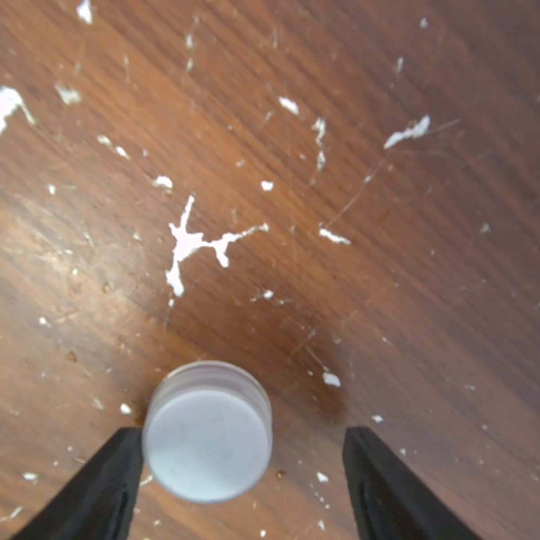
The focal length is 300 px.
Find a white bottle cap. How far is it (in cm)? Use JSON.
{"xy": [208, 428], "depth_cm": 8.9}
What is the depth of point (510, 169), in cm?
8.8
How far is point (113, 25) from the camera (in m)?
0.08
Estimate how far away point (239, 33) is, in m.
0.08
